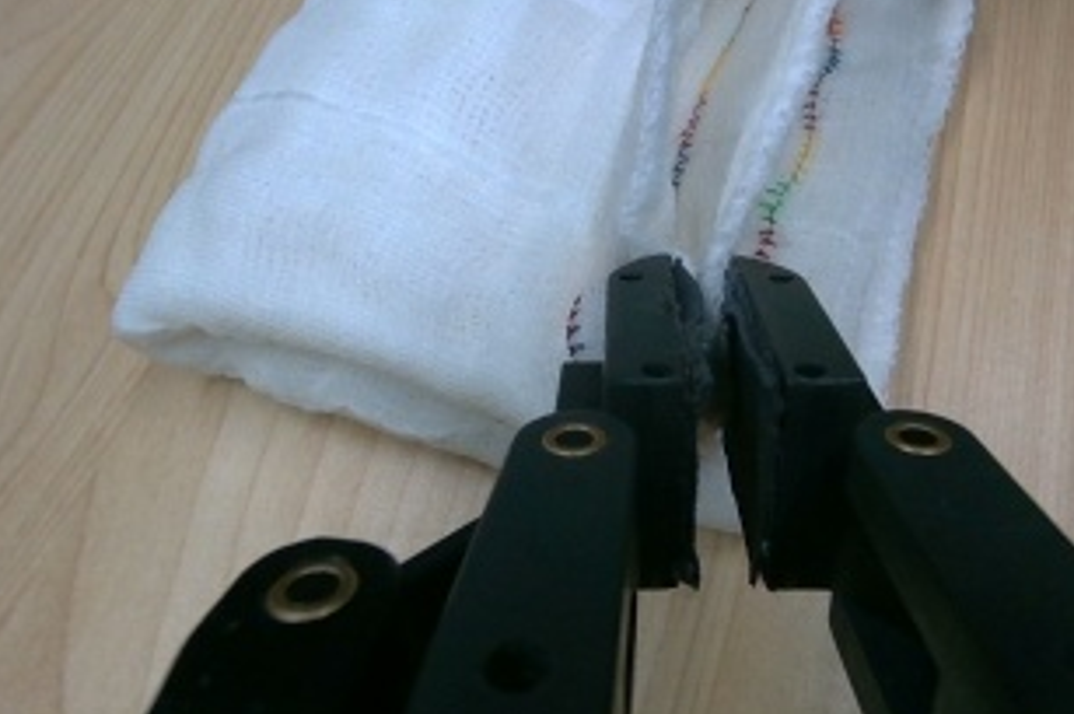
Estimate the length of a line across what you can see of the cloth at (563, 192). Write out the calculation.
Physical size ≈ 14.2 cm
Edges: (180, 192), (925, 192)
Size in the image = 925 − 180 = 745 px
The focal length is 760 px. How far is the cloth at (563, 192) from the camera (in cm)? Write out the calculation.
Depth = focal length × physical size / size in the image = 760 × 14.2 / 745 = 14.5 cm
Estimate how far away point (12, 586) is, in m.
0.137
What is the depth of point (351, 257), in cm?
12.6
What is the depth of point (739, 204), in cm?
10.6
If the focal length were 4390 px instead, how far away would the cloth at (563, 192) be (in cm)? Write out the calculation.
Depth = focal length × physical size / size in the image = 4390 × 14.2 / 745 = 83.7 cm
